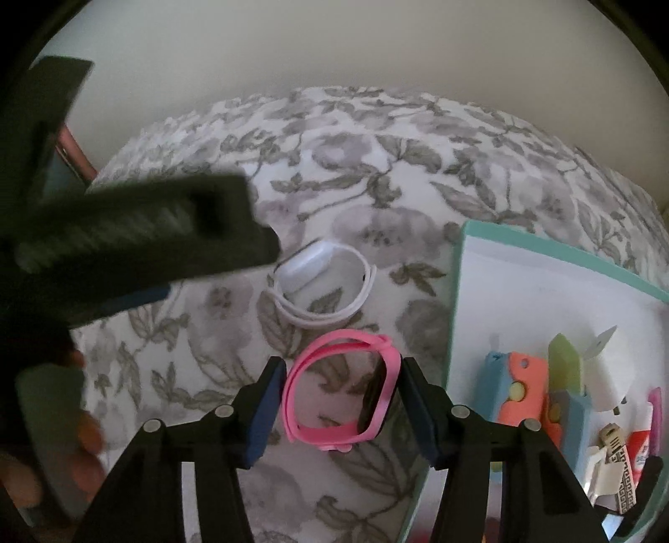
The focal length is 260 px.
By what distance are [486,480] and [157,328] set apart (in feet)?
0.74

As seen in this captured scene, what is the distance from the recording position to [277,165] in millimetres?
217

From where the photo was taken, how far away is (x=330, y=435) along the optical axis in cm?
11.3

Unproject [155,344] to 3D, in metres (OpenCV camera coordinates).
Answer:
(-0.147, 0.040, 0.165)

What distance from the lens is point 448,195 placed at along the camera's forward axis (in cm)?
18.3

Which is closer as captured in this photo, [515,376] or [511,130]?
[515,376]

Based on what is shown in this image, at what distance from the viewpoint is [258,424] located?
2.92 inches

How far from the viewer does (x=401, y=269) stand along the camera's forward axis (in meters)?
0.16

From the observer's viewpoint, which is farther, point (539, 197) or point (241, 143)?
point (241, 143)

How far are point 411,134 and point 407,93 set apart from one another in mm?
130

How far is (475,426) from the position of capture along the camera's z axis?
0.212 feet

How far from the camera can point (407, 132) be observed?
0.750ft

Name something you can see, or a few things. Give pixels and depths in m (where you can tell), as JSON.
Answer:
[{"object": "floral blanket", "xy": [376, 166], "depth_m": 0.207}, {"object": "pink watch", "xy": [386, 388], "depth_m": 0.103}, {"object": "white watch", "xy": [311, 260], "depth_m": 0.143}, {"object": "teal-rimmed white box", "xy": [460, 292]}]

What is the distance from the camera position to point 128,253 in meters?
0.04

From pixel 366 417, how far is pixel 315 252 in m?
0.09

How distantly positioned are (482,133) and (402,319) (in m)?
0.25

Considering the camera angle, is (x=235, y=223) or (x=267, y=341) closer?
(x=235, y=223)

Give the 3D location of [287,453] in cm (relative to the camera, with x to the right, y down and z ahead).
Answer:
(-3.0, 9.1, 12.5)
